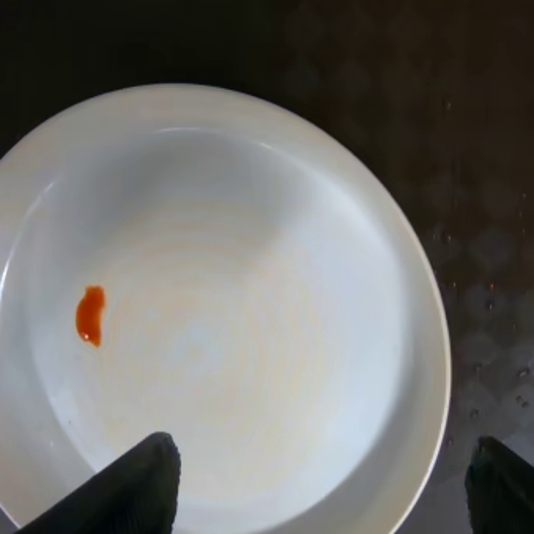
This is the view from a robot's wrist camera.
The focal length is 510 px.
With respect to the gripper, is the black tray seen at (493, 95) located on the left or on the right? Right.
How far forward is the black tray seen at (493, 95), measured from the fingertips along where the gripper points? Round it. About 0.11 m.
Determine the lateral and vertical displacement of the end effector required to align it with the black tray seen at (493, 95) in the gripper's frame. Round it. Right 0.06 m and up 0.05 m.
